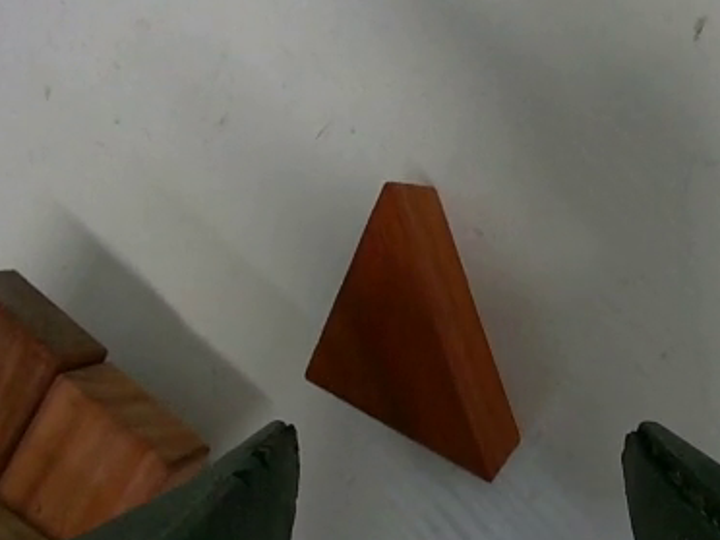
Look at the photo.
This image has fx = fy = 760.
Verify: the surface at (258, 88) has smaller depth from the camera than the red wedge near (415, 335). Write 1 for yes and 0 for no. 0
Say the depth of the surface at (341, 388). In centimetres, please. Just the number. 14.7
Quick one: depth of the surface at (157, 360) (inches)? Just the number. 7.7
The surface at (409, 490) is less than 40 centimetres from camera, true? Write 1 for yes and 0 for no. 1
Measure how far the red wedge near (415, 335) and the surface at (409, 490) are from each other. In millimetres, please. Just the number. 51
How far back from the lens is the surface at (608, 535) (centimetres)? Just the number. 15.6
